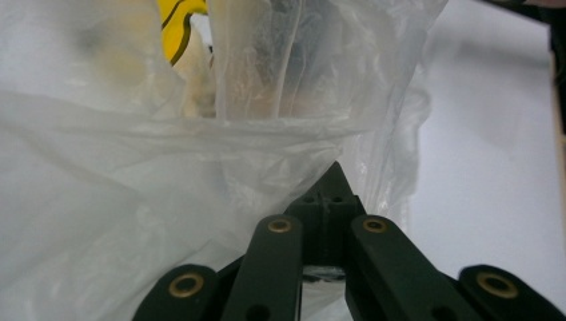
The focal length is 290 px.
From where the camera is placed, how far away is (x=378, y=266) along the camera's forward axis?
57 millimetres

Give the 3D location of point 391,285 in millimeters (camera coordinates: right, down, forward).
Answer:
(20, 23, 52)

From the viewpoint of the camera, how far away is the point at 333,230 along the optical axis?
0.258ft

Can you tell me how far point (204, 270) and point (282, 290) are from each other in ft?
0.059

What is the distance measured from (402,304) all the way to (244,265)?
3.0cm

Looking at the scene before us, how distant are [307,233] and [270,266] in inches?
0.90

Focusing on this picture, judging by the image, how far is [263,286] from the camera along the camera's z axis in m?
0.053

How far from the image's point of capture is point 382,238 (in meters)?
0.067

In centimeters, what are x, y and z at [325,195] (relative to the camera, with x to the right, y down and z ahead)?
(1.2, 1.0, 8.5)

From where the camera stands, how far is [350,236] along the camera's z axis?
71 millimetres

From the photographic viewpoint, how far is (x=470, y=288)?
0.054 metres

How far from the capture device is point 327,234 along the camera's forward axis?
78 mm

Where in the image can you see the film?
(134, 221)

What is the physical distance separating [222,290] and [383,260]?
0.111 feet

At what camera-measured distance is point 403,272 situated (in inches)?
2.19
